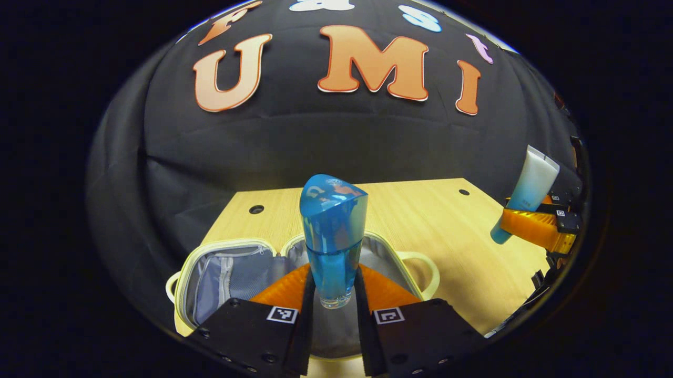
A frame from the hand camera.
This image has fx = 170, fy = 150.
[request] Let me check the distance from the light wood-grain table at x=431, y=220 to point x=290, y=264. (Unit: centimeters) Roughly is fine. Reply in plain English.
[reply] The distance separating the light wood-grain table at x=431, y=220 and point x=290, y=264 is roughly 46 cm.
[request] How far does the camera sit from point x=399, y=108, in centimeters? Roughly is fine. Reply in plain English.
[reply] The estimated depth of point x=399, y=108 from the camera is 49 cm.
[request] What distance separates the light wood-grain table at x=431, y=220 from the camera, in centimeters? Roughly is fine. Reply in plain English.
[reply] The photo places the light wood-grain table at x=431, y=220 at a depth of 50 cm.
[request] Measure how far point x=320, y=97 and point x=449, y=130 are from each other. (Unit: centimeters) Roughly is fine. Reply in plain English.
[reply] Point x=449, y=130 lies at a distance from point x=320, y=97 of about 54 cm.
